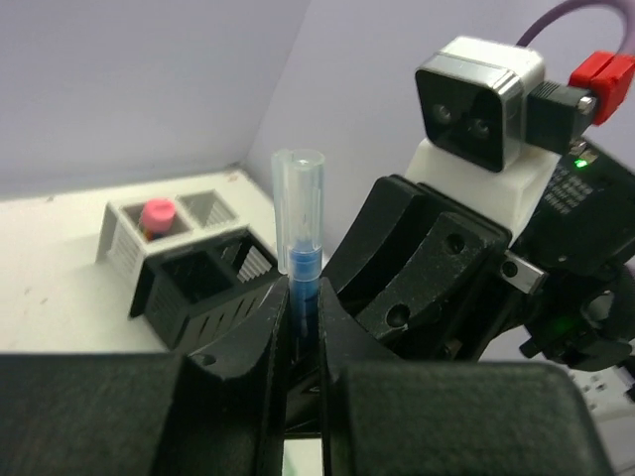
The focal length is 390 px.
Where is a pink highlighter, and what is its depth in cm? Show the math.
Location: (157, 213)
Endpoints: (140, 220), (173, 220)
Span in pixels = 173 - 140 = 33 px
Physical span: about 4.6 cm
Depth = focal length * physical span / span in pixels = 390 * 4.6 / 33 = 54.4 cm
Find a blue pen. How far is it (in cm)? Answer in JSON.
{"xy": [299, 169], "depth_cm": 9.9}
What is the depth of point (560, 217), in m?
0.19
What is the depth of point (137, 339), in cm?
55.6
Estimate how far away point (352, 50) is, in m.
0.81
